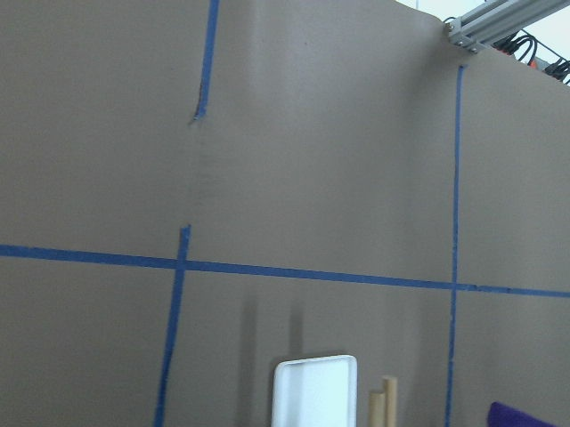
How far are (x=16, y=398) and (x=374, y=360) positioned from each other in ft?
1.26

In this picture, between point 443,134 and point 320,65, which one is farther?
point 443,134

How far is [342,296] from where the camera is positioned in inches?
20.11

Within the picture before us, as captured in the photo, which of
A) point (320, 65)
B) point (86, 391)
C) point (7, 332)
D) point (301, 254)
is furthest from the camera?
point (320, 65)

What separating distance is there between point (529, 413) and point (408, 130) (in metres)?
0.50

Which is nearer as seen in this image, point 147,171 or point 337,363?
point 147,171

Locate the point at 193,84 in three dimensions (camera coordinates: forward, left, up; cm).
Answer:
(44.4, 9.8, 14.2)

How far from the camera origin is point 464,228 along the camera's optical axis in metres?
0.63

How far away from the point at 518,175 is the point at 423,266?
27.5cm

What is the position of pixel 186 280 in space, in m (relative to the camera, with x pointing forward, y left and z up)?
(0.423, 0.101, -0.066)

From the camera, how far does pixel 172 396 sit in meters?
0.41

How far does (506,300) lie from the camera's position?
25.96 inches

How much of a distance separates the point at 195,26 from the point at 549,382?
774 millimetres

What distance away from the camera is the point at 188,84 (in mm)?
442

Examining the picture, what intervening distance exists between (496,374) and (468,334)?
0.09 meters

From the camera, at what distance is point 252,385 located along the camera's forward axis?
0.45 meters

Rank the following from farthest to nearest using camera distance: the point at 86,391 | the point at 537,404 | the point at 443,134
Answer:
the point at 537,404 → the point at 443,134 → the point at 86,391

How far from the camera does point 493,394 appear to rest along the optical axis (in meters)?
0.63

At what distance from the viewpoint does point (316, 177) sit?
1.668ft

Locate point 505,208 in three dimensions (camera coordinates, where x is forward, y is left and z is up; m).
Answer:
(0.678, -0.360, 0.012)

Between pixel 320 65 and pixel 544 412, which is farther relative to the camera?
pixel 544 412

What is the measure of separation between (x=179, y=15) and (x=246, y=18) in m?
0.08

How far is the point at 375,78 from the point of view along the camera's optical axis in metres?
0.57
